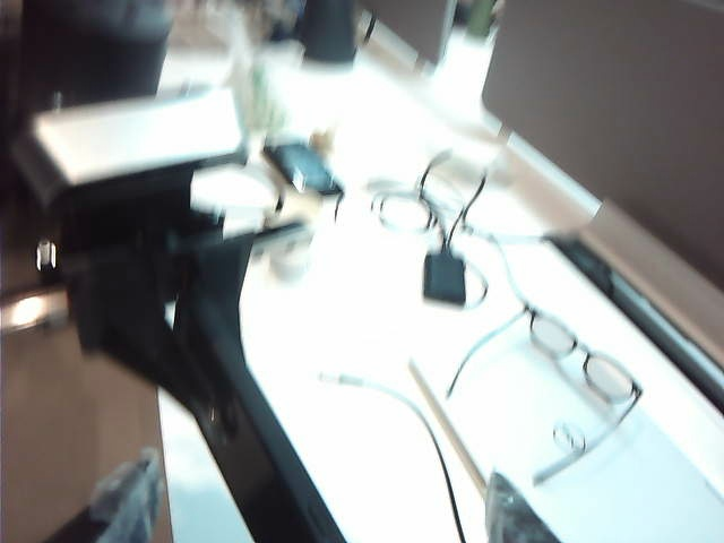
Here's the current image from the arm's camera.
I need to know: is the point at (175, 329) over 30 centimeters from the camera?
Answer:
No
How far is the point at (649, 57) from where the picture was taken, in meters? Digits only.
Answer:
0.707
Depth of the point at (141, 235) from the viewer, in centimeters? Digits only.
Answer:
22.8
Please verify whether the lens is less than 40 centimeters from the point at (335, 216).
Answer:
No
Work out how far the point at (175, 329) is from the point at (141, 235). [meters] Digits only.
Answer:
0.044
